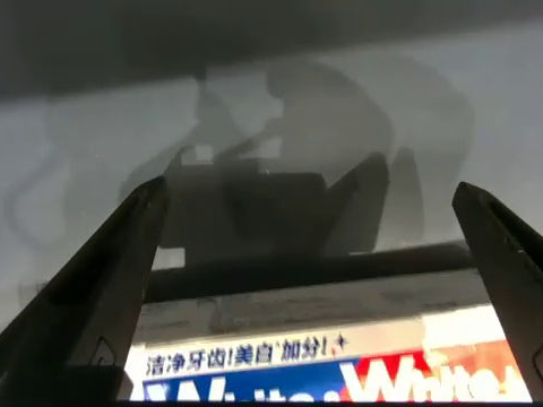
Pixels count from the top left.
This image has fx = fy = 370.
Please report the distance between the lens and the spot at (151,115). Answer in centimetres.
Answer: 16.7
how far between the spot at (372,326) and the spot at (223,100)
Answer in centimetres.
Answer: 11.5
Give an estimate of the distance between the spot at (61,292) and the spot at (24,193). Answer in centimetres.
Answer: 11.4
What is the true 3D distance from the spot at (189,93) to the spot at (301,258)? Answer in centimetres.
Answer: 9.3
